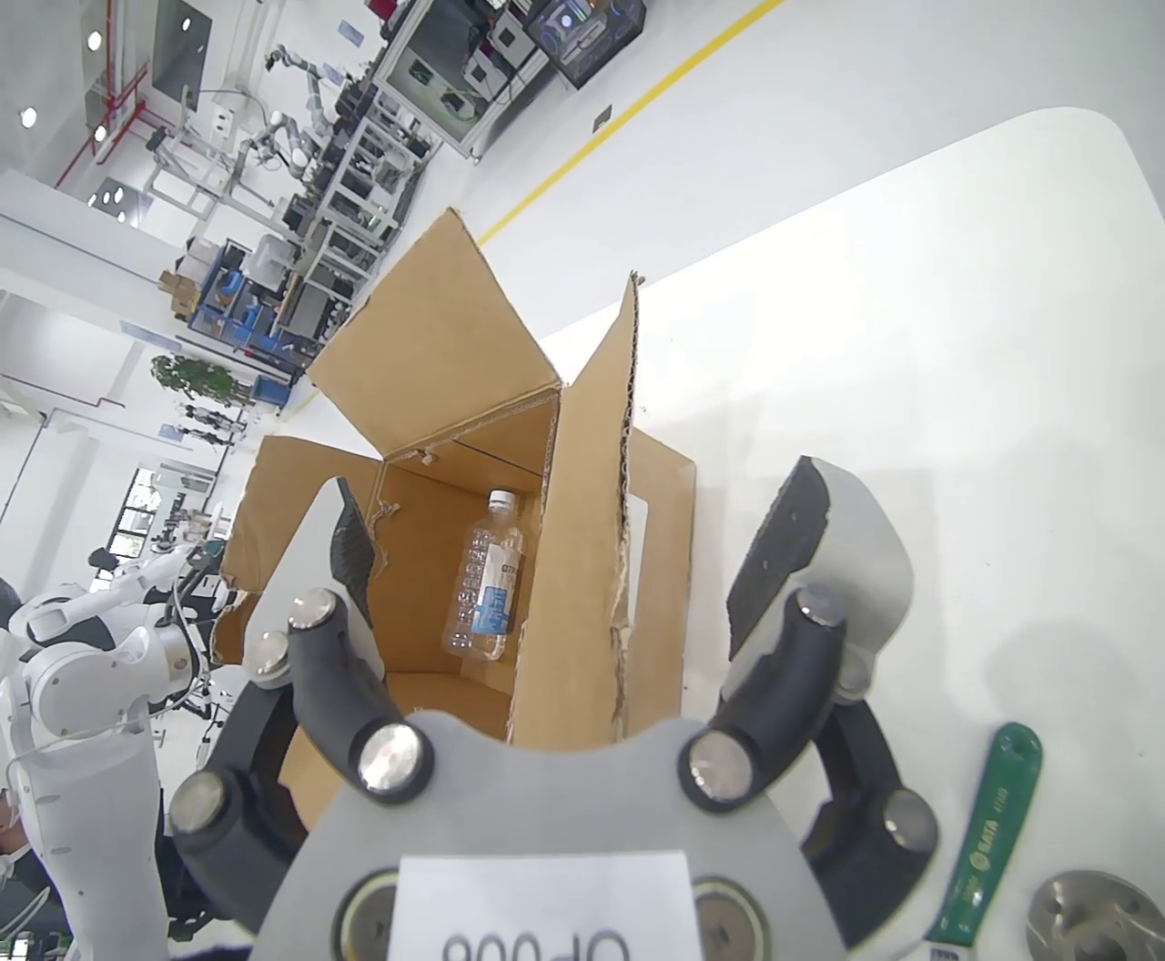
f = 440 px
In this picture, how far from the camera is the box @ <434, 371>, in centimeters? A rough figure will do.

33 cm

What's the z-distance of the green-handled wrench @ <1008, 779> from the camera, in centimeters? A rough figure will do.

18 cm

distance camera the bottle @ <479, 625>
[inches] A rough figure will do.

17 in

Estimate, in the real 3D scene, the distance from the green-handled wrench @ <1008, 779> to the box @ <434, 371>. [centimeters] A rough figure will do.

41 cm

